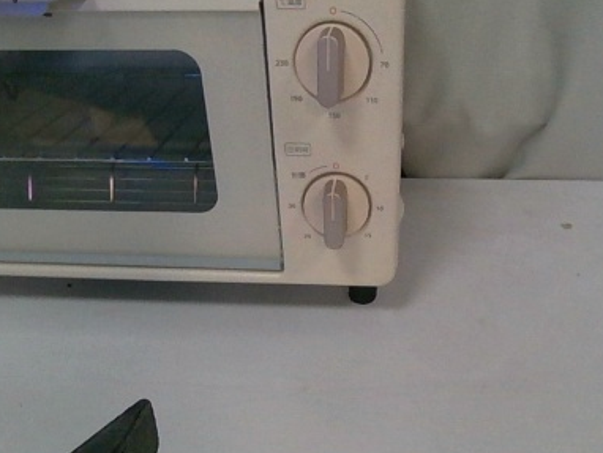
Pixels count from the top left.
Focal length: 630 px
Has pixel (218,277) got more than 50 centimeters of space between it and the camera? no
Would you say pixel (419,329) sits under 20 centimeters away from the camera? no
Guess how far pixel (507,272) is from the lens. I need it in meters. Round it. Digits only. 0.41
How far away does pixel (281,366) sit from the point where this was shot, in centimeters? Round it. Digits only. 34
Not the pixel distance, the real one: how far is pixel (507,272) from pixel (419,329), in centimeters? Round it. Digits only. 9
